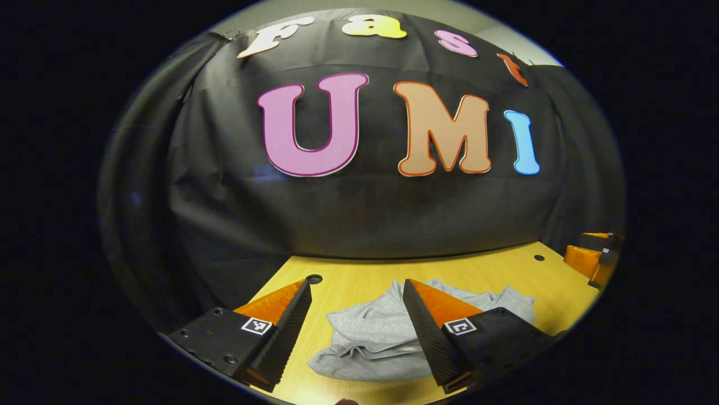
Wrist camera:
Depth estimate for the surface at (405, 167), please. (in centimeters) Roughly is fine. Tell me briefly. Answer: Close to 42 centimetres.
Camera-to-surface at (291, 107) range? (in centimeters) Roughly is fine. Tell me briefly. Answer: About 38 centimetres from the camera.
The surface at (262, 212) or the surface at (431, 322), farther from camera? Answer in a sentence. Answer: The surface at (262, 212) sits farther back.
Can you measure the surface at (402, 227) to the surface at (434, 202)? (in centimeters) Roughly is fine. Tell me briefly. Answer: Roughly 13 centimetres in a straight line.
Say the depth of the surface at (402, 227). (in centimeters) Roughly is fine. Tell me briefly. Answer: 52 centimetres or so.
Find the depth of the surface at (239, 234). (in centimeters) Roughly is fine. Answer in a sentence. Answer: The surface at (239, 234) sits about 51 centimetres away.
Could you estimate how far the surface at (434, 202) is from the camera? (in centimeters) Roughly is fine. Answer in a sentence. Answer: That's 48 centimetres.
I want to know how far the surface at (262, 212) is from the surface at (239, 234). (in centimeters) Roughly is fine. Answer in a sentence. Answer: I get 14 centimetres.
